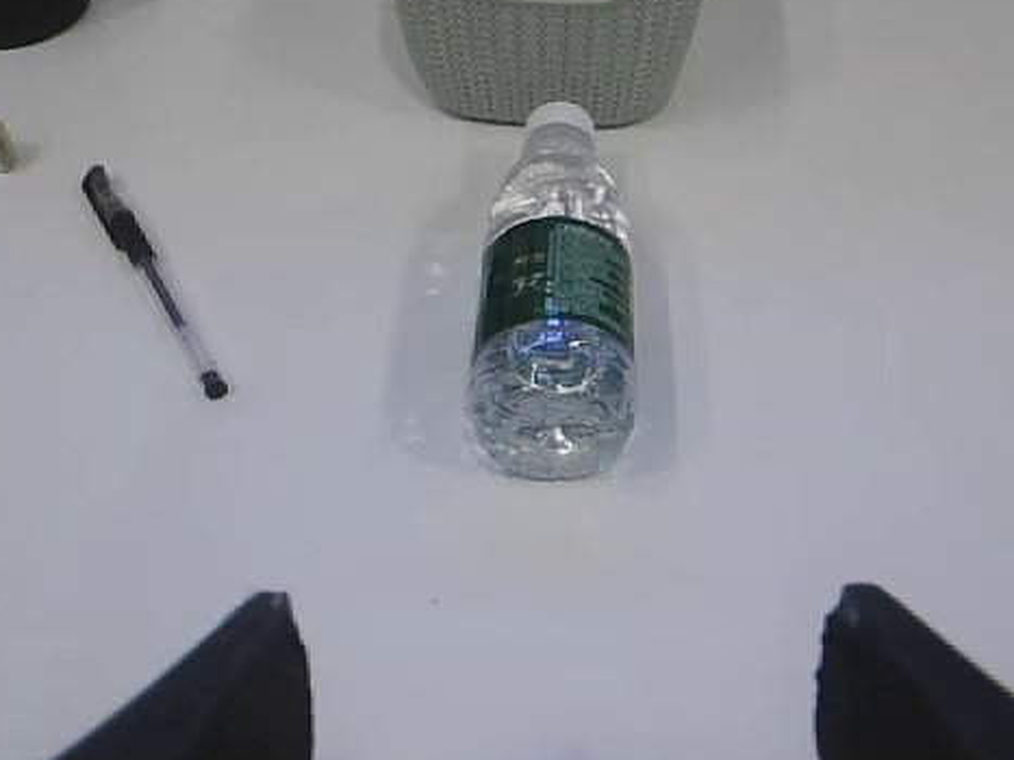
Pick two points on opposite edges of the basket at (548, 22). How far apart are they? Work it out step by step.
Physical span ≈ 13.8 cm
Edges: (398, 21), (698, 21)
Span in the image = 698 - 398 = 300 px
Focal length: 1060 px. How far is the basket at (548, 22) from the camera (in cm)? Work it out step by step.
Distance = focal length × physical span / span in the image = 1060 × 13.8 / 300 = 48.8 cm
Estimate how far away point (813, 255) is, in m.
0.480
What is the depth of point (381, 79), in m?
0.552
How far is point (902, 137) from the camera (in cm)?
53.3
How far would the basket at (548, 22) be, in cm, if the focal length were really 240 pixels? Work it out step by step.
Distance = focal length × physical span / span in the image = 240 × 13.8 / 300 = 11.0 cm
